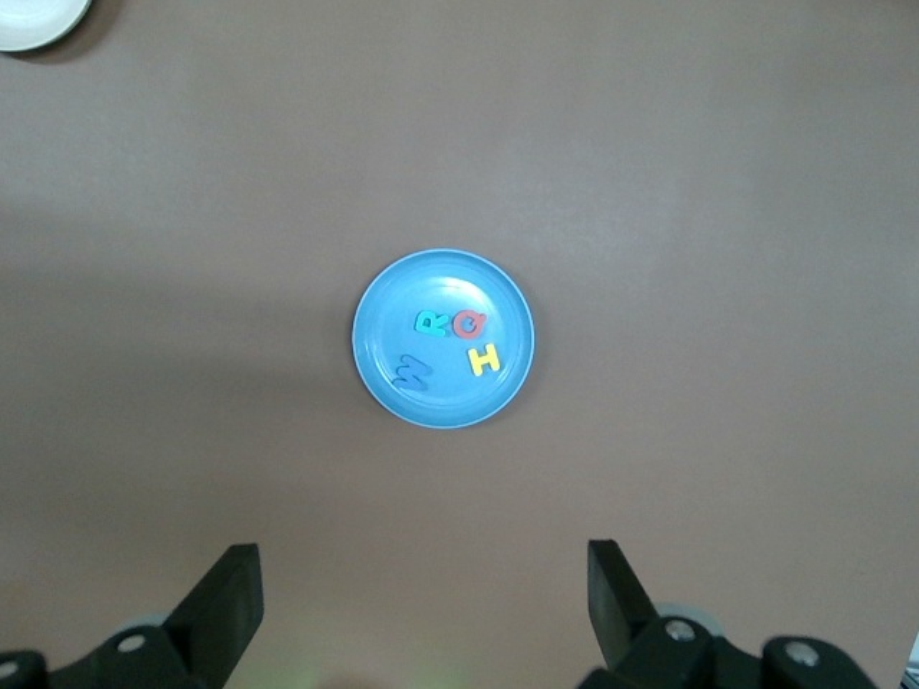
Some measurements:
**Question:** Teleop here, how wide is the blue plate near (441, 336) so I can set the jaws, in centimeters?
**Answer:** approx. 19.7 cm

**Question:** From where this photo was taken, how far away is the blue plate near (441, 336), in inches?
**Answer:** approx. 24.4 in

